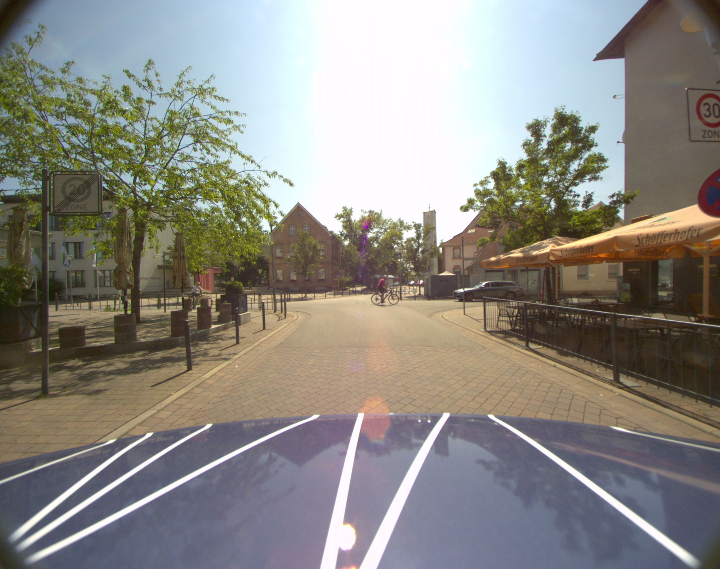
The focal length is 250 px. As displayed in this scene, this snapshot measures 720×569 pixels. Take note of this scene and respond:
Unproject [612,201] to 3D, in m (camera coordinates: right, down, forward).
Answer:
(8.08, -2.76, 8.16)

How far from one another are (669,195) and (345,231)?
144ft

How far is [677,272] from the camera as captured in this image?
9501 millimetres

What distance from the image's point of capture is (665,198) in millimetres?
9915

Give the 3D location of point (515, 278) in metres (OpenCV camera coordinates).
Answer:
(13.88, -0.79, 22.74)

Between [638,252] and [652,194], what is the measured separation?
10.6 meters

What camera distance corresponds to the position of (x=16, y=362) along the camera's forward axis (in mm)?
4700

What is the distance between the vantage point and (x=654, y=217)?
10.3 m

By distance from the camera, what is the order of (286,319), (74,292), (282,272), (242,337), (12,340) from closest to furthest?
(12,340) → (242,337) → (286,319) → (74,292) → (282,272)

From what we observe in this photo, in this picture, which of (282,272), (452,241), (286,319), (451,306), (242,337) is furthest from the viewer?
(282,272)

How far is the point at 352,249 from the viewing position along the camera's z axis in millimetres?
38001

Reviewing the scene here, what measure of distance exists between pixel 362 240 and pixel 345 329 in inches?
1442

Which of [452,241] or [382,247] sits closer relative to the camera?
[452,241]

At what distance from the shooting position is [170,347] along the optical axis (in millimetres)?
5767

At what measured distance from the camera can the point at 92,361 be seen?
17.1 feet

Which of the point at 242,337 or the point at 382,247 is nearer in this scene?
the point at 242,337

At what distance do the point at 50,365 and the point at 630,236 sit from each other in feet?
37.3

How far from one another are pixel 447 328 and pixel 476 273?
15.1m

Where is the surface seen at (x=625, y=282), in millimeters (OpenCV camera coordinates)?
(12056, -222, 11548)

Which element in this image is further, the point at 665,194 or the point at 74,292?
the point at 74,292

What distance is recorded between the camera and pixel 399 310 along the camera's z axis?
14442 millimetres

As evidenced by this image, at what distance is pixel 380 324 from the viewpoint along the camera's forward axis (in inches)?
381

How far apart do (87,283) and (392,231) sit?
132 feet
